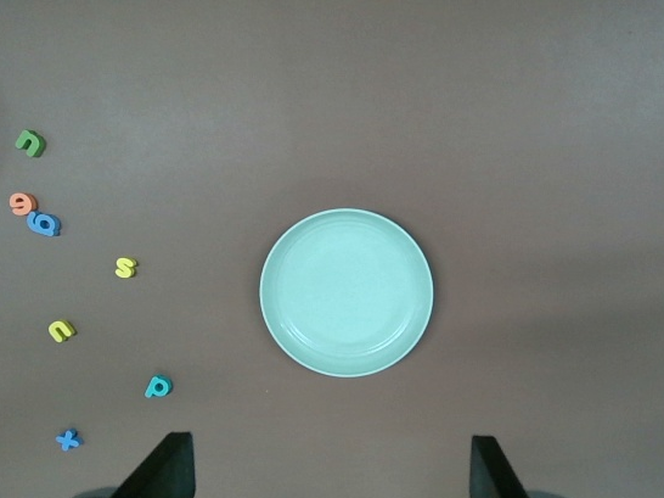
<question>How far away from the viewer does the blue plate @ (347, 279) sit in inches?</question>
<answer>Estimated at 21.9 inches.</answer>
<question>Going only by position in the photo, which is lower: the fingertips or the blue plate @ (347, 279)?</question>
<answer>In the photo, the fingertips appear lower than the blue plate @ (347, 279).</answer>
